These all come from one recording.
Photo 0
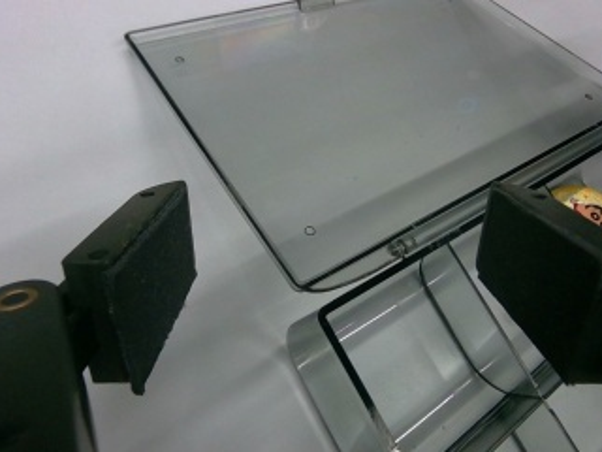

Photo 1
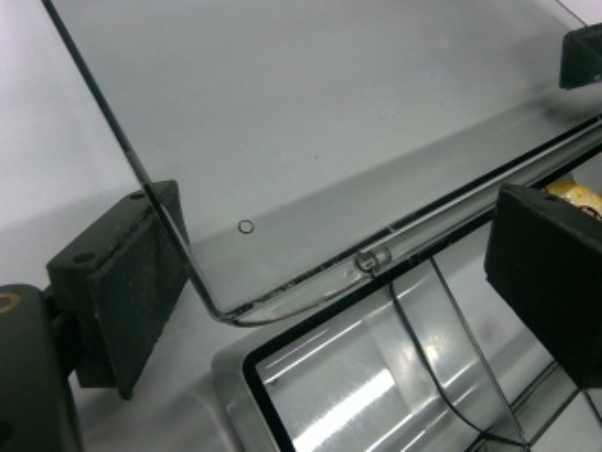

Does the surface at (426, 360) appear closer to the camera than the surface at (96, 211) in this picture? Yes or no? no
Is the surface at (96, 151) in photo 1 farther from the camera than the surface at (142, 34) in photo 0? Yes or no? no
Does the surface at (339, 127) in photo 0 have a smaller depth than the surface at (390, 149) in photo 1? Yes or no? no
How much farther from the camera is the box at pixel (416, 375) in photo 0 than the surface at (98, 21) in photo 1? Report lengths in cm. 2.6 cm
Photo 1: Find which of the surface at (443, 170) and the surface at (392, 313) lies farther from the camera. the surface at (443, 170)
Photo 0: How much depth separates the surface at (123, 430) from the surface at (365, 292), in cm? about 3.4 cm
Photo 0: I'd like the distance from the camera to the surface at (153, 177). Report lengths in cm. about 14.6 cm
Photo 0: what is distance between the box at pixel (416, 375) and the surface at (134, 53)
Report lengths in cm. about 16.3 cm
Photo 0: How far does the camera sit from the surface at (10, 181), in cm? about 13.2 cm
